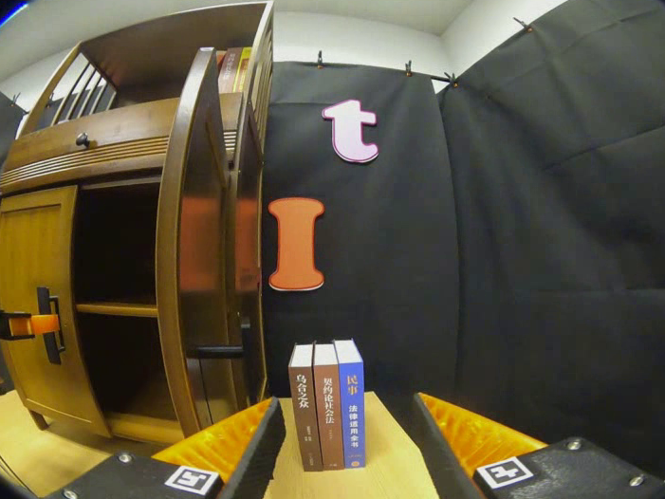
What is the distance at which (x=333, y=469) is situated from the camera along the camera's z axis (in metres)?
0.449

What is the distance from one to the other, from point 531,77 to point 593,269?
68.4 centimetres

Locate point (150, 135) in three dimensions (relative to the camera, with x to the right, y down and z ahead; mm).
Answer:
(-303, -218, 406)

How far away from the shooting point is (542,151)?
0.668 m

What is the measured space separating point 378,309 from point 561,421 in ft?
2.290

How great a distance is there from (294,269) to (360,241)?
235 mm

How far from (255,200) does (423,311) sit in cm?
66.1

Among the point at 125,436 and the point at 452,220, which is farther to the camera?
the point at 452,220

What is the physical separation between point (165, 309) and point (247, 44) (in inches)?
36.29

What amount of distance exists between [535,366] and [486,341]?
0.222 meters

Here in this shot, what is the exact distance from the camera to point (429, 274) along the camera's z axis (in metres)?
0.974

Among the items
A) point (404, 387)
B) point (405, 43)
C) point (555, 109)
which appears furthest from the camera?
point (405, 43)

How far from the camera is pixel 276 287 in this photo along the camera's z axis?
3.044 feet

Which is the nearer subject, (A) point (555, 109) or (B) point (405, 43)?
(A) point (555, 109)

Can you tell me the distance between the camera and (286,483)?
15.80 inches

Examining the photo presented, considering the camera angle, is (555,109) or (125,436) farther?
(555,109)

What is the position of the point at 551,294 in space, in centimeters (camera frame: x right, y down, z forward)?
(57.0, 12.8, 63.3)

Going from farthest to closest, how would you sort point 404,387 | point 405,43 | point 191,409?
point 405,43 → point 404,387 → point 191,409

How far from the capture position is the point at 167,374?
0.123 m

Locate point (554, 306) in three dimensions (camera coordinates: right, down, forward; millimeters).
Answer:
(571, 163, 616)

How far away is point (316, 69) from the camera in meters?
1.074

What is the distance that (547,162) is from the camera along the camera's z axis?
0.652 metres

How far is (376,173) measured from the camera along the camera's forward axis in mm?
1015
